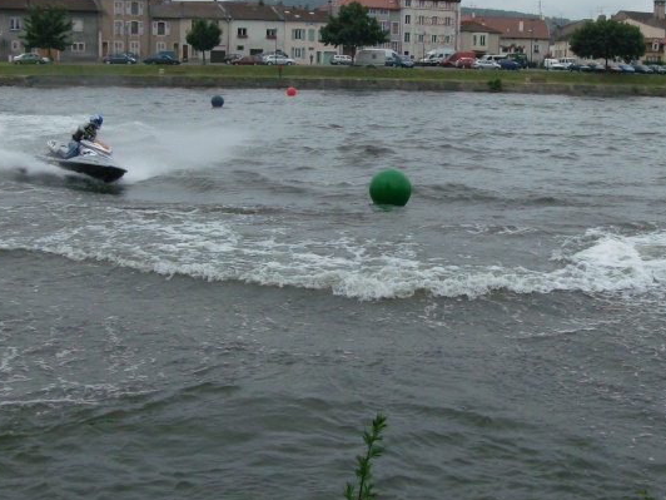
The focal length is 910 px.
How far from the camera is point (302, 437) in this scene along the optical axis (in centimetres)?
896

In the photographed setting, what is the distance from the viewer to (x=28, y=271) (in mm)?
14915

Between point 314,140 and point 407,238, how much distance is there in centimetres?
1982

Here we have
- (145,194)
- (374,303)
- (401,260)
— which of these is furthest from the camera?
(145,194)

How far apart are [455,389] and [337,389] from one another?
130 centimetres

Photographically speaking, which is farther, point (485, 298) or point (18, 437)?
point (485, 298)

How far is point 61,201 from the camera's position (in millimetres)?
21892

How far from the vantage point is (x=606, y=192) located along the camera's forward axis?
2440 centimetres

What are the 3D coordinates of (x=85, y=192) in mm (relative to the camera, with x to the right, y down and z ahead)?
(-6317, -1480, 23421)

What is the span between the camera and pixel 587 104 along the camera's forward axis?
67075 mm

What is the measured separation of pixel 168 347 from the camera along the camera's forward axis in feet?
37.2

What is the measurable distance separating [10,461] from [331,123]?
38.0m

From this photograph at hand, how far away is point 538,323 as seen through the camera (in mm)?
12413

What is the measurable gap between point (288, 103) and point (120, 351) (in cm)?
5000

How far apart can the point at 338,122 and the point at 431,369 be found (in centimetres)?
3655

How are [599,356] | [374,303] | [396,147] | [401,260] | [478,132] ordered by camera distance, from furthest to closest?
[478,132] > [396,147] > [401,260] > [374,303] > [599,356]

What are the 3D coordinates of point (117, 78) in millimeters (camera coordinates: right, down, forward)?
(-18248, -14508, 76812)

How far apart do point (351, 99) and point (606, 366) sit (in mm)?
55860

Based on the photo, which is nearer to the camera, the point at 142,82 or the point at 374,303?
the point at 374,303

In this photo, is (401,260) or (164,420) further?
(401,260)

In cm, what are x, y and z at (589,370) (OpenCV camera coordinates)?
(300, 141, 1065)

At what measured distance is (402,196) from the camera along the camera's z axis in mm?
20796

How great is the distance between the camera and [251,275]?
1457 cm
